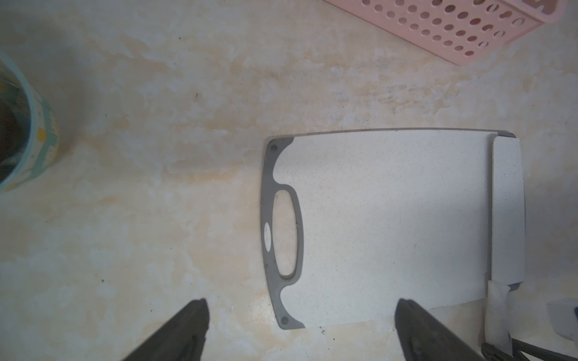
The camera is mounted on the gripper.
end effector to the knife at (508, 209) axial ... 16 centimeters
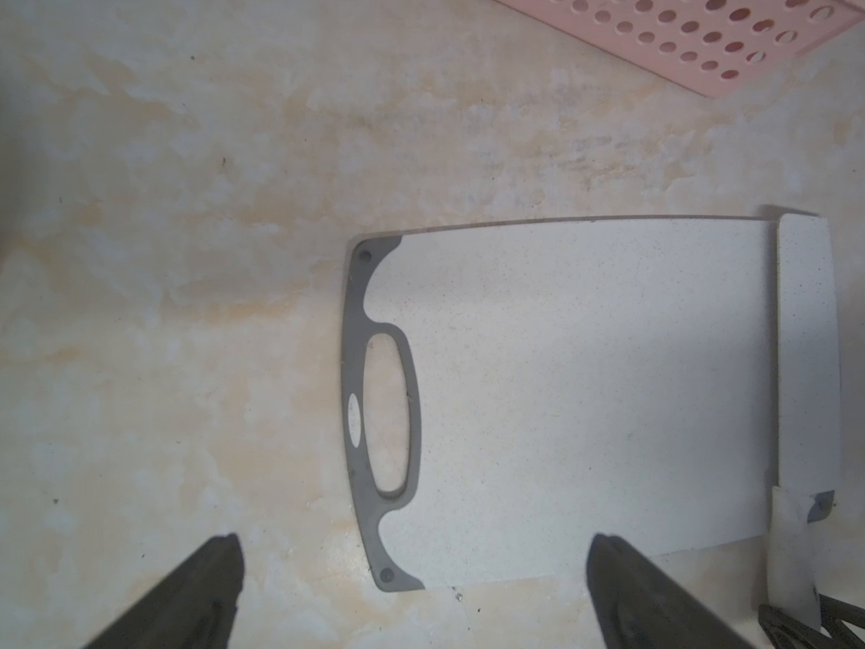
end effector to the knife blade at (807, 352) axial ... 16 centimeters
